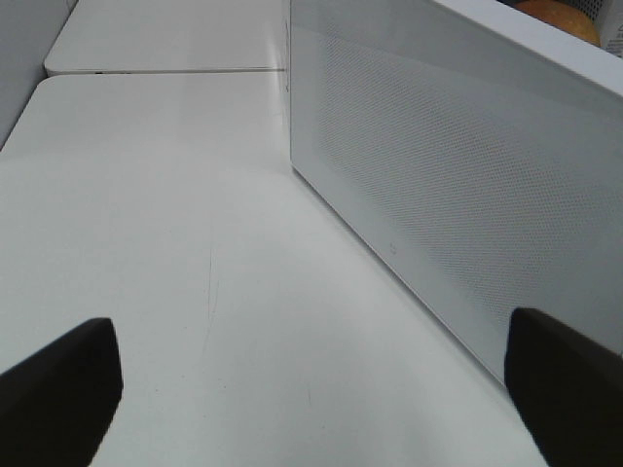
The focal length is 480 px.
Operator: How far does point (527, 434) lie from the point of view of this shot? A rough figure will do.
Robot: Around 36cm
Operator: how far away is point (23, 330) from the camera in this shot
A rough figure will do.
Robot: Around 42cm
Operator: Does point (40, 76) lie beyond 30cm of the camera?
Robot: Yep
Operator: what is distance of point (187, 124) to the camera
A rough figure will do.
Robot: Around 64cm
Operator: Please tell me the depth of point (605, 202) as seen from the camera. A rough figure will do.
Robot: Around 25cm
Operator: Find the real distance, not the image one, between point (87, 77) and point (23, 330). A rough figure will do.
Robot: Around 43cm
